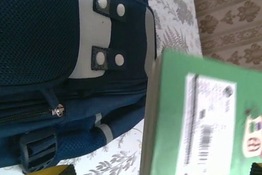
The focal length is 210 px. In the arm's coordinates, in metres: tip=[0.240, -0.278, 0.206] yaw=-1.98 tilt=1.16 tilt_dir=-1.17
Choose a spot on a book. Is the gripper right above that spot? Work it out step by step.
Book: pixel (227, 129)
Spot straight below the gripper: (26, 166)
Gap right in the picture ≈ 0.053 m
Gap up in the picture ≈ 0.023 m
Picture right, in the arm's axes = (cos(yaw), sin(yaw)) = (cos(-1.98), sin(-1.98)) = (-0.398, -0.917)
Picture up, in the arm's axes = (-sin(yaw), cos(yaw)) = (0.917, -0.398)
Move = gap right × picture right + gap up × picture up = 0.053 × (-0.398, -0.917) + 0.023 × (0.917, -0.398) = (0.000, -0.058) m
New position = tip + move = (0.240, -0.278) + (0.000, -0.058) = (0.240, -0.336) m
Distance to move = √(0.000² + (-0.058)²) = 0.058 m
Lined up (within 0.02 m)? 0.058 ≥ 0.02, so no
